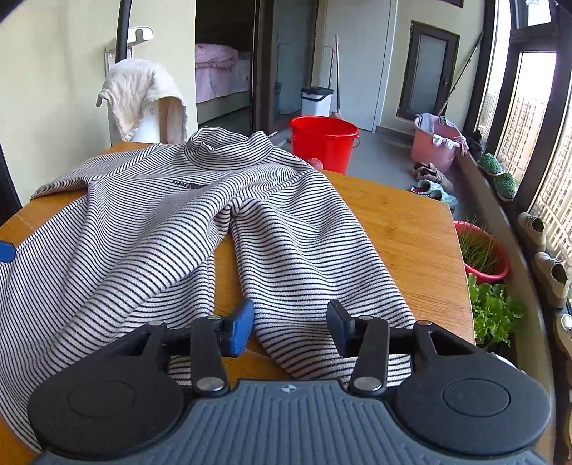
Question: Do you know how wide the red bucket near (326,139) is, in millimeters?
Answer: 295mm.

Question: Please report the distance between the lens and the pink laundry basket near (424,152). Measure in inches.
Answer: 64.9in.

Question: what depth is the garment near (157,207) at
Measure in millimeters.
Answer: 244mm.

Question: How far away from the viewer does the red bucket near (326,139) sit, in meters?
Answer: 1.100m.

